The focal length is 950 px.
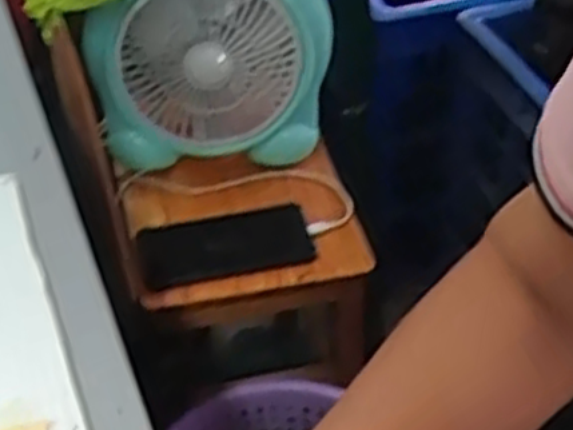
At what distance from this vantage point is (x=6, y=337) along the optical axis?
61.6cm

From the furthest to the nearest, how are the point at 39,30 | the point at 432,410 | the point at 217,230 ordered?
the point at 217,230, the point at 39,30, the point at 432,410

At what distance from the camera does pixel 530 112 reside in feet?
3.453

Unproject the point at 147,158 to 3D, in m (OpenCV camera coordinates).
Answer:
(-0.146, -0.060, 0.997)

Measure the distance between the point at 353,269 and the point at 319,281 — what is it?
0.112 feet

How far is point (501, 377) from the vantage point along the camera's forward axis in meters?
0.399

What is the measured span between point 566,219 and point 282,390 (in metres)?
0.659

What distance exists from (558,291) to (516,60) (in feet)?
2.475

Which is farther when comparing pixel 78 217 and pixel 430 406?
pixel 78 217

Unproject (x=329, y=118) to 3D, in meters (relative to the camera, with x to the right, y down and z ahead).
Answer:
(0.045, -0.103, 1.020)

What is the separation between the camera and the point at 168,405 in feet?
3.167

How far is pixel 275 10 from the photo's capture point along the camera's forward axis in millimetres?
940

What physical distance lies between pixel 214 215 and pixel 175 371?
16.2cm

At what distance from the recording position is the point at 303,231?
95.4 cm

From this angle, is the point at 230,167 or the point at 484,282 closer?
the point at 484,282

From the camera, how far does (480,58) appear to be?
3.946 ft

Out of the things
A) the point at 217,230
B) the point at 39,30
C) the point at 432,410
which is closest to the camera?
the point at 432,410

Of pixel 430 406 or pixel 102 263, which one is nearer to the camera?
pixel 430 406

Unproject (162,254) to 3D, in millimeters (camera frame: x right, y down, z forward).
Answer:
(-120, 38, 920)

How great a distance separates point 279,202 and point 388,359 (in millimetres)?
566

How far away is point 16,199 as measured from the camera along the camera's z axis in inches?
21.16

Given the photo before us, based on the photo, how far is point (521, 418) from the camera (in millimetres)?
421

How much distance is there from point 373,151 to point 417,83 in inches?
4.00
